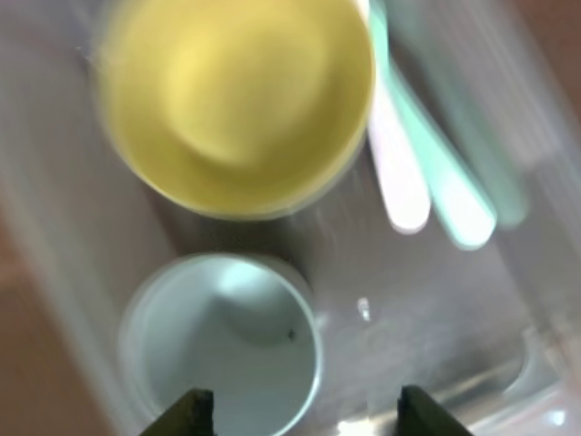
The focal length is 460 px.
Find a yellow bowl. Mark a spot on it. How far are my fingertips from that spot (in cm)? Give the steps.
Where the fingertips would meet: pixel (288, 411), depth ≈ 9.5 cm
Yellow bowl: pixel (235, 67), depth ≈ 23.9 cm
Forward = object depth - fingertip depth = 23.9 - 9.5 = 14.4 cm
Right of the fingertips ≈ -2.9 cm
Down from the fingertips ≈ -12.7 cm
Distance = √(forward² + right² + down²) = √(14.4² + (-2.9)² + (-12.7)²) = 19.4 cm
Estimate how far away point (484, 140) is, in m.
0.244
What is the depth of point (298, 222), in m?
0.260
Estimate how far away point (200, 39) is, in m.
0.231
